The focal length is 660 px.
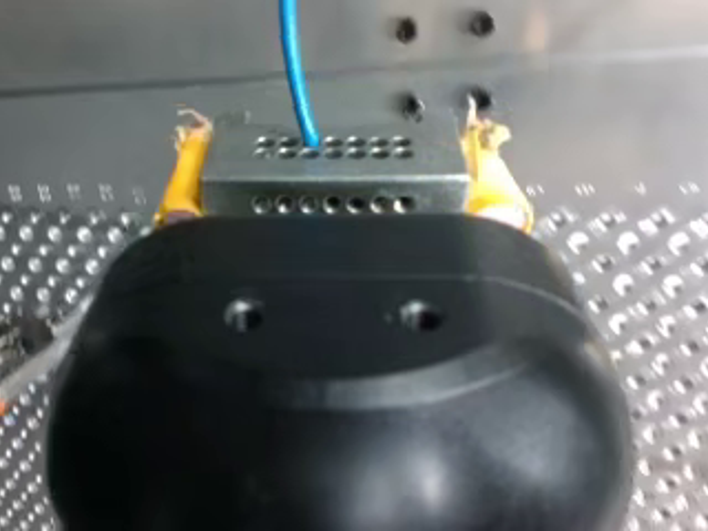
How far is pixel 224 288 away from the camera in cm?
7.5

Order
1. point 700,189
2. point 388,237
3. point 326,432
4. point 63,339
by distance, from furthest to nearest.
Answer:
1. point 63,339
2. point 700,189
3. point 388,237
4. point 326,432

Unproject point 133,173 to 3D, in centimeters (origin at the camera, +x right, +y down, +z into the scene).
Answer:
(-11.5, -4.8, 34.1)

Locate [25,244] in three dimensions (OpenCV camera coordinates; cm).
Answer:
(-19.0, -1.2, 37.3)

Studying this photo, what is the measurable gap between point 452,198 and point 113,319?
56 mm

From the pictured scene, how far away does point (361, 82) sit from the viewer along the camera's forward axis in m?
0.30

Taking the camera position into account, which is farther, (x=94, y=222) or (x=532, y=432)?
(x=94, y=222)

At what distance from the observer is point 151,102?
0.32 meters

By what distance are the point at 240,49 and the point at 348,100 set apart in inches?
2.21

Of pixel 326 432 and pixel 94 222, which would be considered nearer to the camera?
pixel 326 432

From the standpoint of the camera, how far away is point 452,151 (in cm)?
11.0

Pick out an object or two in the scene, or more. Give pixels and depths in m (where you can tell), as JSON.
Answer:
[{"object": "grey metal connector", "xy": [335, 184], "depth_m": 0.103}, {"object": "cable", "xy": [295, 67]}]

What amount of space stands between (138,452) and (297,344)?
0.062ft

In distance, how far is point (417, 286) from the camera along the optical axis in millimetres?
76

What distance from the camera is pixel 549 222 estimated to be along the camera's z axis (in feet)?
0.99

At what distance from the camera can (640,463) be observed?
0.33m

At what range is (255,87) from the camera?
31.0 cm

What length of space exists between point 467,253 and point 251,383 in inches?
1.27
